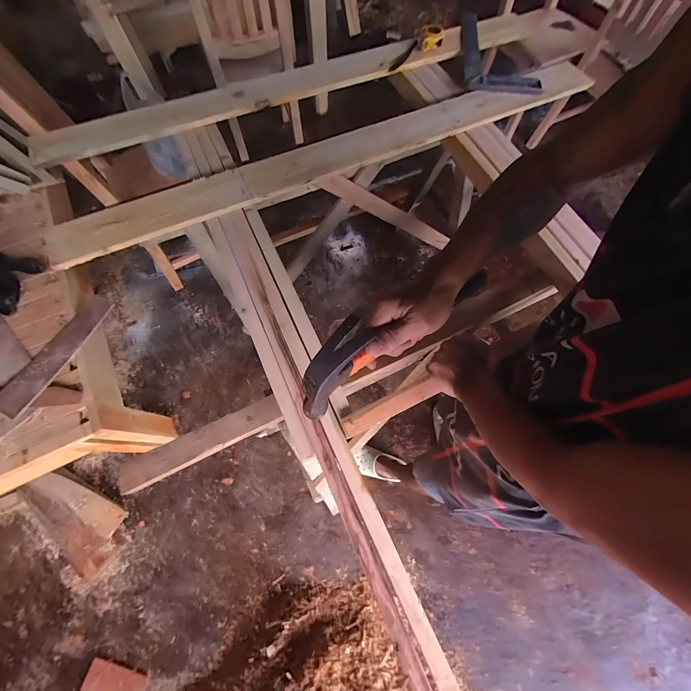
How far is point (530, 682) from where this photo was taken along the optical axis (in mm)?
1033

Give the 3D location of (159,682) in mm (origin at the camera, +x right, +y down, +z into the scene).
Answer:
(-636, 1156, 1017)

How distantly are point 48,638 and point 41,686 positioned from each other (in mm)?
127

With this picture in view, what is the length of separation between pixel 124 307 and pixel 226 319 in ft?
1.88

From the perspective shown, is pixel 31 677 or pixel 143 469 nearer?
pixel 143 469

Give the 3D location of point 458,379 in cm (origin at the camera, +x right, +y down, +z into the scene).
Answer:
(18.4, 5.6, 48.4)

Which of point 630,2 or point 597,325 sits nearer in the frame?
point 597,325

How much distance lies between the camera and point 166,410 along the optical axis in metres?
1.36

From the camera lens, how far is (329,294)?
62.41 inches

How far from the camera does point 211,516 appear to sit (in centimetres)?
119.9

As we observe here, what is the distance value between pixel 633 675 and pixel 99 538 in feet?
6.51

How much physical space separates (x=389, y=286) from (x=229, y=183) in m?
1.10

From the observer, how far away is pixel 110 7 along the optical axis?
59.59 inches

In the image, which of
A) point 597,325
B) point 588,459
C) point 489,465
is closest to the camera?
point 588,459

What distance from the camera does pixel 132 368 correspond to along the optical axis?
4.643 ft

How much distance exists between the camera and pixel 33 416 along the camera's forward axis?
889 mm

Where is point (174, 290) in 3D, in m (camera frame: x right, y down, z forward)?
(-0.895, -0.289, 1.559)

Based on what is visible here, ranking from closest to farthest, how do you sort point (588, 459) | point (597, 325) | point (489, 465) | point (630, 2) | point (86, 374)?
1. point (588, 459)
2. point (597, 325)
3. point (489, 465)
4. point (86, 374)
5. point (630, 2)

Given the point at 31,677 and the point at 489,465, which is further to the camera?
the point at 31,677

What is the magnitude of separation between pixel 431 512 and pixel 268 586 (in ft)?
2.24

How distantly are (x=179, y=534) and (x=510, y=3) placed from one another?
277.6cm

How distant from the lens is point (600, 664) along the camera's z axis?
1.06 metres

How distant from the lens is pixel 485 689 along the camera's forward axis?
1025 mm
